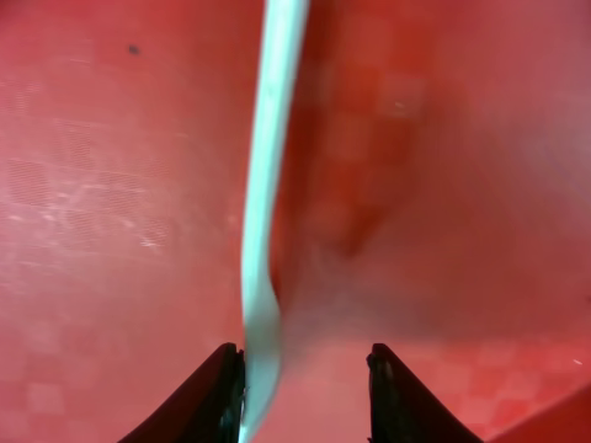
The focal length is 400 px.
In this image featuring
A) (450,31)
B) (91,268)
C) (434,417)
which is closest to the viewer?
(434,417)

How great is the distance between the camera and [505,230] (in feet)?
0.387

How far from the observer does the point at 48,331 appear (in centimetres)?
12.9

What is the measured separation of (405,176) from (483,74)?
0.033 metres

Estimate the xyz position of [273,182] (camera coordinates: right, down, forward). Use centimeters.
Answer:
(-0.6, -1.1, 11.3)

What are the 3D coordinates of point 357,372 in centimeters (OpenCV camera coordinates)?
(2.1, 5.1, 13.4)

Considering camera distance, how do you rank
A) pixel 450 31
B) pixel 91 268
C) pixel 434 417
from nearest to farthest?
pixel 434 417 → pixel 450 31 → pixel 91 268

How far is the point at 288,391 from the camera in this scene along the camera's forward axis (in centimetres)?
13.6

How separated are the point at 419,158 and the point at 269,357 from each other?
7.9 centimetres

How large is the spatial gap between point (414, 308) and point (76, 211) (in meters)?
0.106

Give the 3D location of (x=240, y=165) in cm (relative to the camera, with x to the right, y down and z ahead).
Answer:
(-1.5, -1.6, 11.2)

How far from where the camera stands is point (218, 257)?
0.121m

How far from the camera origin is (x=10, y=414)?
0.139m

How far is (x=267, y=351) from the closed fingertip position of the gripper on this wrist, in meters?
0.038

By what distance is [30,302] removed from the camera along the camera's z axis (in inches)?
4.94

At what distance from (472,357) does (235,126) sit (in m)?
0.107

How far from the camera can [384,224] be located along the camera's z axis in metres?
0.117

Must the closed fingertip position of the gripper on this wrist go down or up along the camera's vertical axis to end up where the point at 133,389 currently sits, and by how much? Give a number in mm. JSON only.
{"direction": "down", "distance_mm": 23}

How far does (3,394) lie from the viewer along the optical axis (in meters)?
0.136

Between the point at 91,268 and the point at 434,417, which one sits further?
the point at 91,268

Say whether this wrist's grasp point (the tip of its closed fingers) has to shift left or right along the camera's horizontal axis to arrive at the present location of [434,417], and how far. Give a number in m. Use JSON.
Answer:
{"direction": "right", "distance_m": 0.019}

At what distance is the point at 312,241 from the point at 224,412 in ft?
0.181

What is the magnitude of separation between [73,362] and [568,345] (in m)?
0.165

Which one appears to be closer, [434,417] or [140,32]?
[434,417]

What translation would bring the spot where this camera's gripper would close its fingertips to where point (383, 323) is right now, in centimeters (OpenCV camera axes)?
(2.6, -0.1, 3.3)

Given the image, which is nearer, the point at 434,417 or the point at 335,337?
the point at 434,417

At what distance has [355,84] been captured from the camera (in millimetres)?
105
